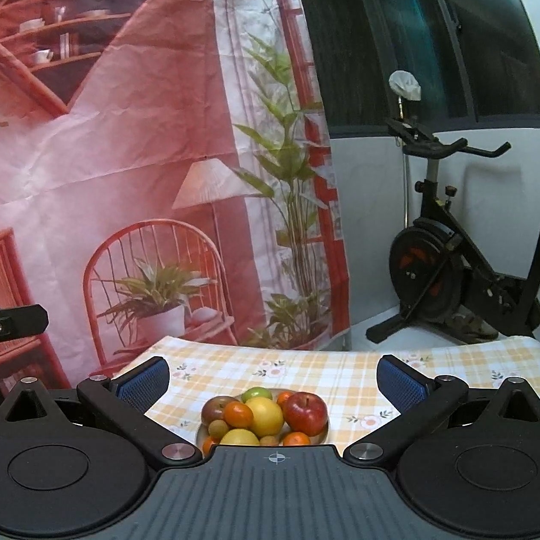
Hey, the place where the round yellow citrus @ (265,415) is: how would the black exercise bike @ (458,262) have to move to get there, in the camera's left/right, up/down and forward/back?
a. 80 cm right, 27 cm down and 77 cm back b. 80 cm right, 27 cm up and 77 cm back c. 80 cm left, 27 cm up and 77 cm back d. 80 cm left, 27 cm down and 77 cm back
d.
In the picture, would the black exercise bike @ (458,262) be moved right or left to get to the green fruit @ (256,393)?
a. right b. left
b.
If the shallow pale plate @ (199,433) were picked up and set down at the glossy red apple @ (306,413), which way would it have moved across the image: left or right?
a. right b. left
a.
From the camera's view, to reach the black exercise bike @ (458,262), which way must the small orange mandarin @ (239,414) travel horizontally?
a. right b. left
a.
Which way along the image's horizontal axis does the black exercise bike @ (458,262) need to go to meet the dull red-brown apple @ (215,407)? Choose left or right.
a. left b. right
a.
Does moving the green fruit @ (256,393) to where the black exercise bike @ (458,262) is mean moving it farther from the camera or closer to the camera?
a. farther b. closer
a.
